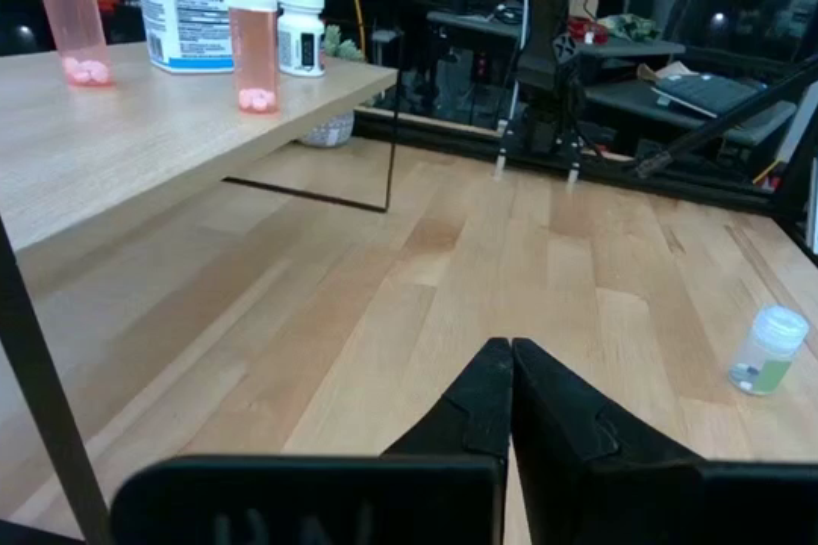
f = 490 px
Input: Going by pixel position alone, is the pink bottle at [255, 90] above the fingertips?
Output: Yes.
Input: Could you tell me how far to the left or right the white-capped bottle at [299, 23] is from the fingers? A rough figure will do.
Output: Left: 14 cm.
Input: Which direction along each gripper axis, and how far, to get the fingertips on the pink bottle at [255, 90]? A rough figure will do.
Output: Left: 14 cm, up: 6 cm, forward: 22 cm.
